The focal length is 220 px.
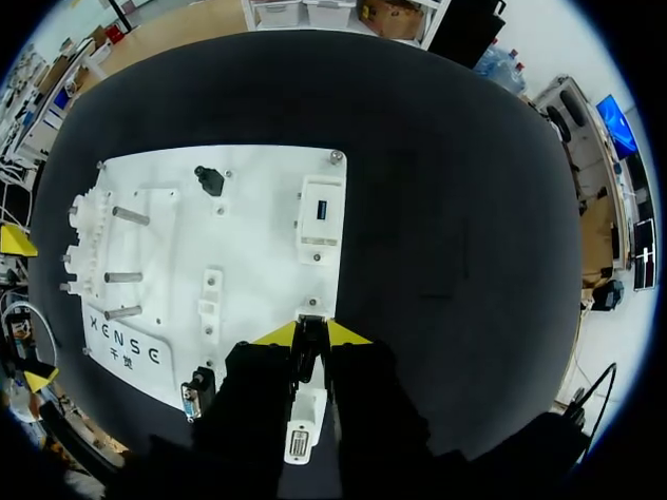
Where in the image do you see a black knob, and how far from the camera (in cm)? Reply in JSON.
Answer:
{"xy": [211, 181], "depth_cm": 12.5}

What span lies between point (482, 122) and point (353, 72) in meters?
0.166

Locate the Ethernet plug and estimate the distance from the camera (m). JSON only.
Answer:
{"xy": [310, 350], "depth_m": 0.099}

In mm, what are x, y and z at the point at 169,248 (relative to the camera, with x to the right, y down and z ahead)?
(-134, 0, 148)

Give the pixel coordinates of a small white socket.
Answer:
(310, 311)

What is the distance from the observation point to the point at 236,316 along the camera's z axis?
0.151m

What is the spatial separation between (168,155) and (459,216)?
27.8 cm

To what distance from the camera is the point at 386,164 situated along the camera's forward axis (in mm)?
176

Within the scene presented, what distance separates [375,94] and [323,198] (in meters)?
0.139

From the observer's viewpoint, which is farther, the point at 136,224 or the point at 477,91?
the point at 477,91

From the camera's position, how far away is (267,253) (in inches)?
6.16

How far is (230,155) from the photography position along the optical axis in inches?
6.32

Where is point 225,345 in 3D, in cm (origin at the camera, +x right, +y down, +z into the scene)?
(-8.3, 7.5, 14.7)

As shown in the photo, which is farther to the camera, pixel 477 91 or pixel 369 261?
pixel 477 91

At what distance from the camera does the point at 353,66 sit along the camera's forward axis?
18.6cm

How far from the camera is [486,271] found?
176 mm

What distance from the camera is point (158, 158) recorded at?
15.3cm

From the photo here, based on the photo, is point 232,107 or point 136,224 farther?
point 232,107

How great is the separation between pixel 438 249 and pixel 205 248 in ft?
0.618

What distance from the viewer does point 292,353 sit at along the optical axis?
0.250 feet
